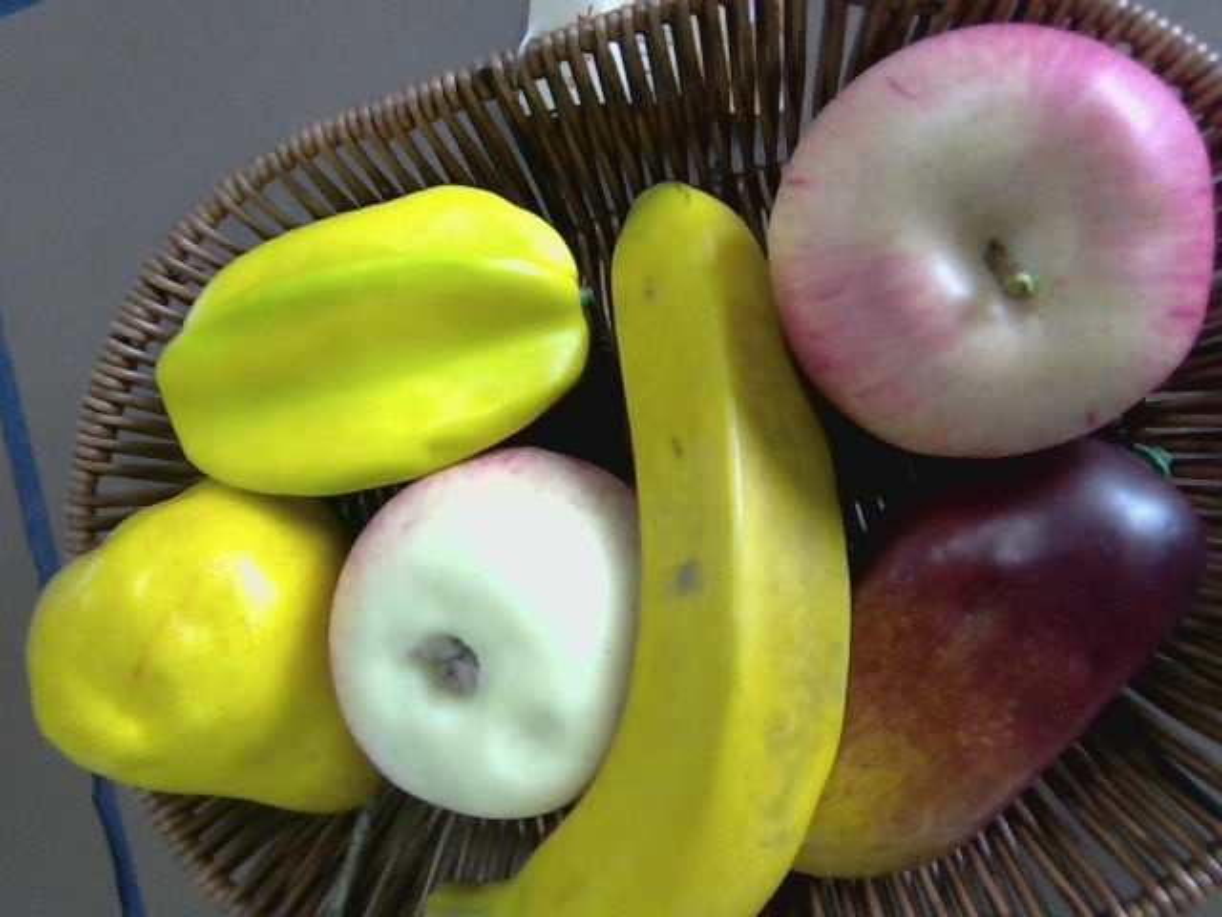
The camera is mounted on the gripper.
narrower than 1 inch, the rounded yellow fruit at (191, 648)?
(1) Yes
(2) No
2
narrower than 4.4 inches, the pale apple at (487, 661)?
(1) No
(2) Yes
2
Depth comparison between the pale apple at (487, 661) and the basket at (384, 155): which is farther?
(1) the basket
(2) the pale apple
1
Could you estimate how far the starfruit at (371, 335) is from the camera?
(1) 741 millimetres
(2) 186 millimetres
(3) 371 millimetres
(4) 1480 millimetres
2
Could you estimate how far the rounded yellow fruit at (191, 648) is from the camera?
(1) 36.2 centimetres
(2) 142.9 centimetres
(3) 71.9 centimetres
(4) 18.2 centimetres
4
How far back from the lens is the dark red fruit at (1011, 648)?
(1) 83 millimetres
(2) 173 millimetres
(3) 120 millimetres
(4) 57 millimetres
2
